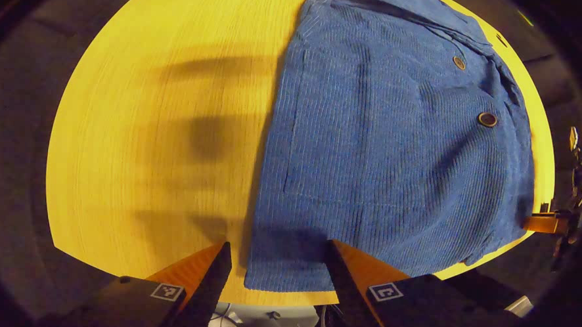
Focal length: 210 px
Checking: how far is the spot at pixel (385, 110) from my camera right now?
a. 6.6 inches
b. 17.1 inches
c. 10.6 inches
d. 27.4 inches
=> a.
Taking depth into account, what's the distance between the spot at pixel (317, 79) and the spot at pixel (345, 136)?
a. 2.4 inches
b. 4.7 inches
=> a.
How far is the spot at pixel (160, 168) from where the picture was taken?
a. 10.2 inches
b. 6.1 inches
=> b.
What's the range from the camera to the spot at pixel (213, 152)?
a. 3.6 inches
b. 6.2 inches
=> b.
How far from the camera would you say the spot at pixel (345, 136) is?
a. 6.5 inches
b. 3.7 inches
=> a.
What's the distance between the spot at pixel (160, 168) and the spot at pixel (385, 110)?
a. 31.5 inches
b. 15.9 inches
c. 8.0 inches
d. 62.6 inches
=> c.
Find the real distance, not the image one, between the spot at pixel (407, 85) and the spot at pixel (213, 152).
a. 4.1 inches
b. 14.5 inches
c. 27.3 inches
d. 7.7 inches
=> d.
